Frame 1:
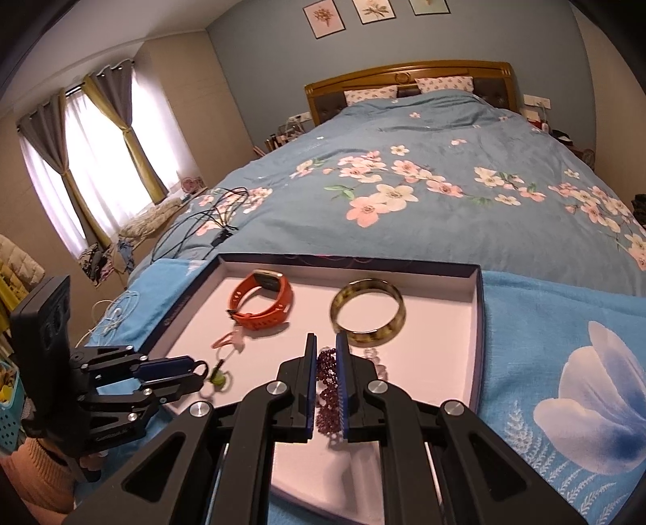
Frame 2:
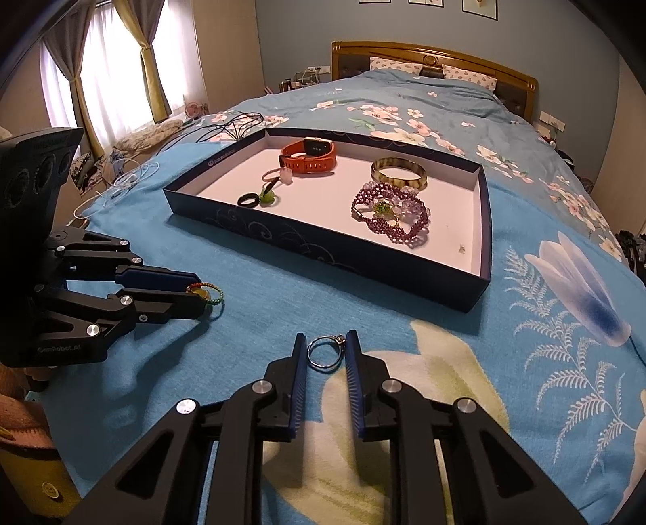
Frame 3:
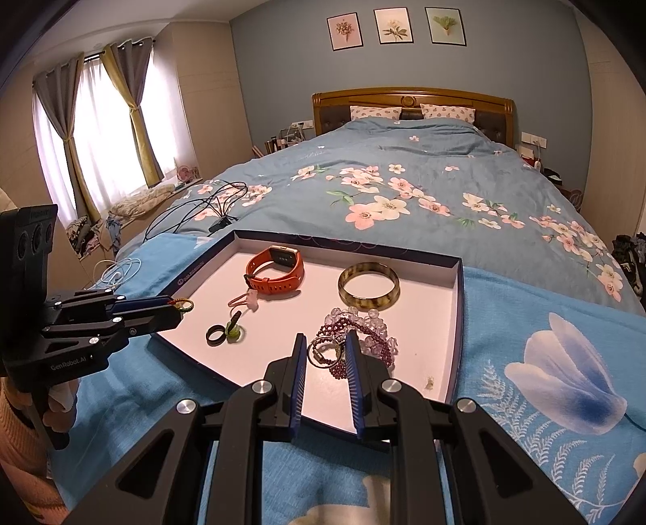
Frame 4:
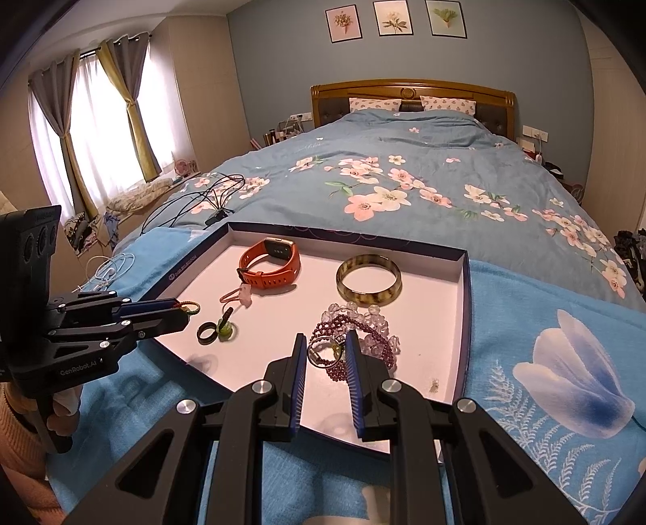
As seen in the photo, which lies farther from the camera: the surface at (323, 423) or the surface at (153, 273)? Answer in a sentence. The surface at (153, 273) is the farther one.
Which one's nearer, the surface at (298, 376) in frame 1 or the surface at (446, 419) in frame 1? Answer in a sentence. The surface at (446, 419) in frame 1 is in front.
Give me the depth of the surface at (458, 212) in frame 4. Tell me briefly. Approximately 47.2 cm.
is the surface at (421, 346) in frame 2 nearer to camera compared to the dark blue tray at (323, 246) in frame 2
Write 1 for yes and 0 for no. 1
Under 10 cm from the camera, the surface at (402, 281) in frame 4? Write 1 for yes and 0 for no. 0
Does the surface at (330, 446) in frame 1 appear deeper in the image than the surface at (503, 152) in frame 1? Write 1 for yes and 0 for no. 0
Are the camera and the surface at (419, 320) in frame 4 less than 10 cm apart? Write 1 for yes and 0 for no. 0
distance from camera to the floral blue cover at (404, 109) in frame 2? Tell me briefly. Depth: 68.1 cm.
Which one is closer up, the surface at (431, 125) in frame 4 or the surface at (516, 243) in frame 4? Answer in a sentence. The surface at (516, 243) in frame 4 is the nearer one.
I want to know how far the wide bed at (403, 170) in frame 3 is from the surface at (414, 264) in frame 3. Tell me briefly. 66.7 cm
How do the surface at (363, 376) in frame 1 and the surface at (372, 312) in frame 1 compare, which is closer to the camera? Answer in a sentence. The nearer one is the surface at (363, 376) in frame 1.
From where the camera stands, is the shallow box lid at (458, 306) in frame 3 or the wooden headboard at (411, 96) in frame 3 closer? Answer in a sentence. The shallow box lid is nearer the lens.
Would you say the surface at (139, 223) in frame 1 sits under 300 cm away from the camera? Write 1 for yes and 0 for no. 1
